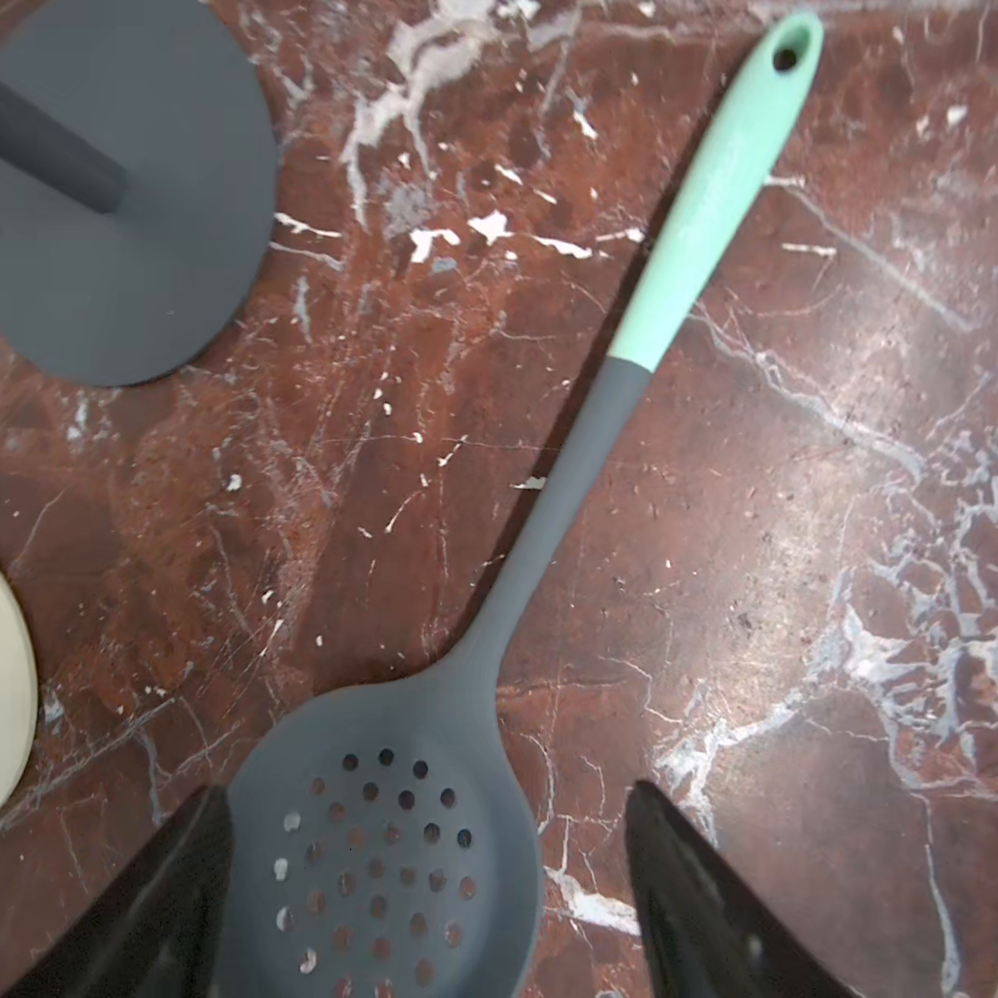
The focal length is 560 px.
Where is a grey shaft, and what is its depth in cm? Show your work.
Position in the image: (622, 379)
Edge pixels: (475, 669), (629, 361)
Apparent size = sqrt((629 - 475)^2 + (669 - 361)^2) = 344 px
True size ≈ 10.6 cm
Depth = focal length * true size / apparent size = 560 * 10.6 / 344 = 17.3 cm
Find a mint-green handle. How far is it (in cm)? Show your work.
Position in the image: (766, 95)
Edge pixels: (687, 172), (750, 205)
Apparent size = sqrt((750 - 687)^2 + (205 - 172)^2) = 71 px
True size ≈ 2.1 cm
Depth = focal length * true size / apparent size = 560 * 2.1 / 71 = 16.6 cm
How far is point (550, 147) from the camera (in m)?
0.186
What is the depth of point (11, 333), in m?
0.225
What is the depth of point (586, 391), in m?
0.188
